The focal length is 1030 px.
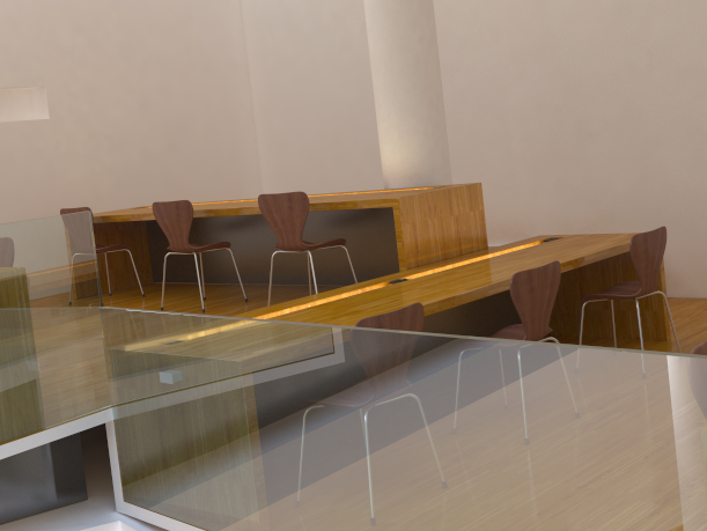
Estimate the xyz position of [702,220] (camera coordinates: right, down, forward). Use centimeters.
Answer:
(230, -30, 697)

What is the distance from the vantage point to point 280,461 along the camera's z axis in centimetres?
326

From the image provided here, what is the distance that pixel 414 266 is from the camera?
5.46 m

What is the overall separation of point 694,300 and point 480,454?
4761mm

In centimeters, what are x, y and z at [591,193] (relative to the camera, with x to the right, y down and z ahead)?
(169, -52, 746)

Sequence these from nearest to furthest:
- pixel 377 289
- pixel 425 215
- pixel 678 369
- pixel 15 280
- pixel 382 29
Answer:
pixel 678 369 → pixel 15 280 → pixel 377 289 → pixel 425 215 → pixel 382 29

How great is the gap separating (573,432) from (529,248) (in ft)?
11.1

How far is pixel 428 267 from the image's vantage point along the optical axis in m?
5.37

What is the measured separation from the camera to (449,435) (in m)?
2.73

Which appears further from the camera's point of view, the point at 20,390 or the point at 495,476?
the point at 20,390

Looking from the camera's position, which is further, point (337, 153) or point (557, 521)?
point (337, 153)

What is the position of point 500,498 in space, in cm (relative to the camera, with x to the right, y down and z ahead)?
(36, 58, 264)

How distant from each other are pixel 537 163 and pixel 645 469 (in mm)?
5546

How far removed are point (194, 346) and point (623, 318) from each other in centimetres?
327

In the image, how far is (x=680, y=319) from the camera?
6.42 m

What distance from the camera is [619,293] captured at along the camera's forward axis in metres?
5.40

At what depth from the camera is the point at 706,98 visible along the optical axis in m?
6.82

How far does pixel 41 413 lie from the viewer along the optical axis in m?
3.72

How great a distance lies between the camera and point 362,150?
345 inches

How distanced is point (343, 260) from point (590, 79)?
225 centimetres

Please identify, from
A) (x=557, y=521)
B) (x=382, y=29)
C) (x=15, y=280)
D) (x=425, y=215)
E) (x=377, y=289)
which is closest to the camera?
(x=557, y=521)

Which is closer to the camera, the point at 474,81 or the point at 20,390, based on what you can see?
the point at 20,390

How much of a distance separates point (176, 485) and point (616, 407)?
190cm
